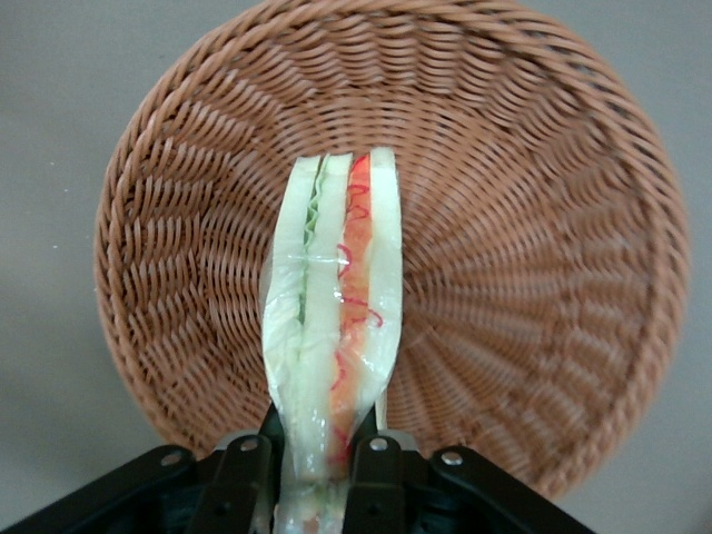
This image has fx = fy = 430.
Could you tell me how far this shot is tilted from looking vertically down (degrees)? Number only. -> 14
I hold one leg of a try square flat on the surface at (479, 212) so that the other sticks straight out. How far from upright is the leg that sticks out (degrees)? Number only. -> 1
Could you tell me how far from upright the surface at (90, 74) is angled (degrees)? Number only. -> 90
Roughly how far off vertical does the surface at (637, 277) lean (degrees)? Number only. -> 28
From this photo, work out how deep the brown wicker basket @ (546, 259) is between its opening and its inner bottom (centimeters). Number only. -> 4.6
